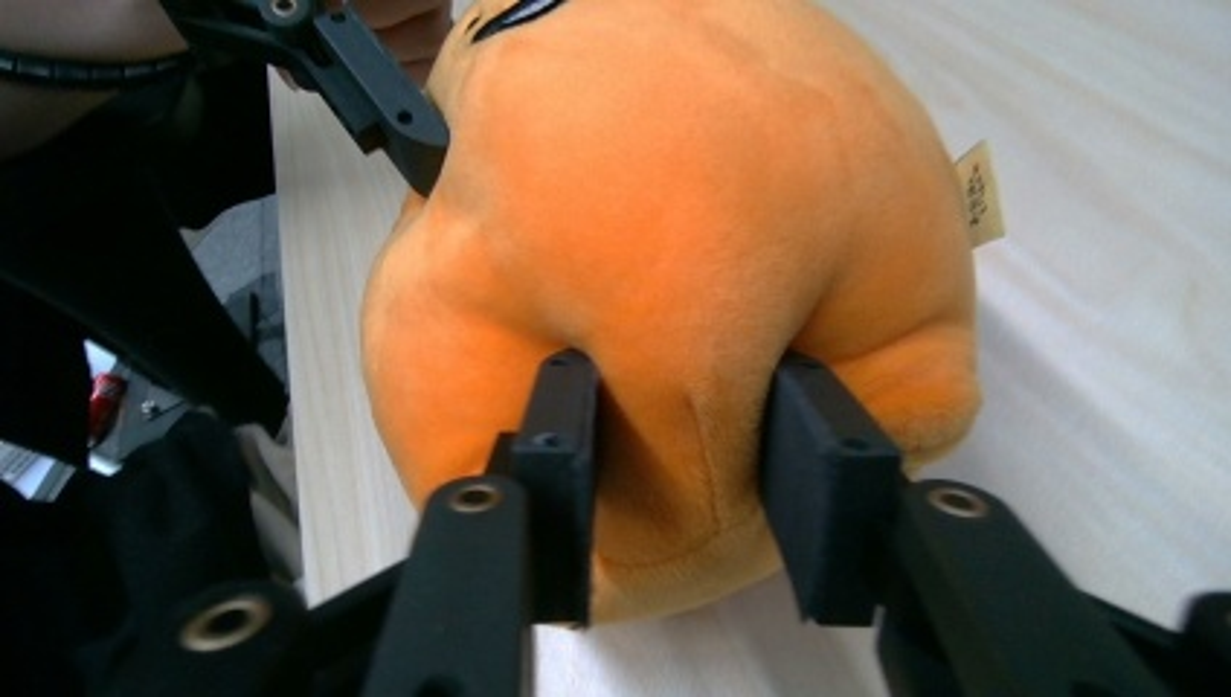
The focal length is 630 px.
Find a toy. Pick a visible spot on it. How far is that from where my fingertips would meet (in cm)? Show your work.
Where the fingertips would meet: at (664, 385), depth: about 11.2 cm
Toy: at (689, 219), depth: about 8.2 cm
Ahead = object depth - fingertip depth = 8.2 - 11.2 = -3.0 cm
Right of the fingertips: about 0.1 cm
Down from the fingertips: about -2.3 cm
Distance = sqrt(ahead^2 + right^2 + down^2) = sqrt((-3.0)^2 + 0.1^2 + (-2.3)^2) = 3.8 cm
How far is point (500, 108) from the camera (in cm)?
9.2
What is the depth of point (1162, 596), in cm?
12.5
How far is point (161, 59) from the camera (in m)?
0.22
